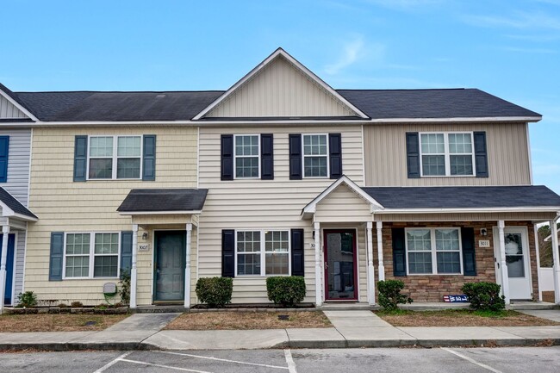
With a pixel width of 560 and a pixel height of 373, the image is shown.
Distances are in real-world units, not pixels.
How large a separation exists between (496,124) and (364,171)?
4.54m

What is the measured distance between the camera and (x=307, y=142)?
1488cm

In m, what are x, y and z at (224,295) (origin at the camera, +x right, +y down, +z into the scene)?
(-1.60, 3.15, 13.38)

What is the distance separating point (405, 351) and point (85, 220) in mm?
10248

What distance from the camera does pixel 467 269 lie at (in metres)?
14.1

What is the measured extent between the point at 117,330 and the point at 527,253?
11.9 metres

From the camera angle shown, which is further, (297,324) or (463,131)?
(463,131)

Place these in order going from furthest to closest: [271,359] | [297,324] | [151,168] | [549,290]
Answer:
[549,290] → [151,168] → [297,324] → [271,359]

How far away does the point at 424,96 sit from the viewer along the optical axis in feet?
56.3

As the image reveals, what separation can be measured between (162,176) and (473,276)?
10043 mm

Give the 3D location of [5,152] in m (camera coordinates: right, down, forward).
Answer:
(-8.58, -1.08, 14.54)

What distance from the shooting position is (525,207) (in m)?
13.2

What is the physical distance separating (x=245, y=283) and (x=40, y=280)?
6.15m

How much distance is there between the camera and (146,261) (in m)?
14.1

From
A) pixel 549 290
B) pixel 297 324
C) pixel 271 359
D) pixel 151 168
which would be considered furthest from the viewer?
pixel 549 290

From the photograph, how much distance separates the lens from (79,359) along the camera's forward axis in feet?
26.5

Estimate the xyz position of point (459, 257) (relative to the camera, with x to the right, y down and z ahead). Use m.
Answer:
(5.50, 2.19, 14.23)

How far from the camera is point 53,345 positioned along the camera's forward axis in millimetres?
8930

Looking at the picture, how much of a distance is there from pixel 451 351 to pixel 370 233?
5.31 meters

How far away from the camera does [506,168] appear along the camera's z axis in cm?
1484

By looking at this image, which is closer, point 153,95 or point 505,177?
point 505,177

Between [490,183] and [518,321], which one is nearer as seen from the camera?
[518,321]

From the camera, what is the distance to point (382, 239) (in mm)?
14297
